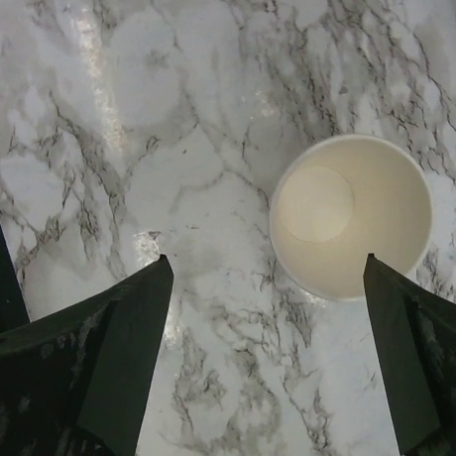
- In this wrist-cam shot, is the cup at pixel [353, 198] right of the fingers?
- yes
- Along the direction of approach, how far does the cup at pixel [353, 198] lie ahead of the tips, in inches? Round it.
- around 5 in
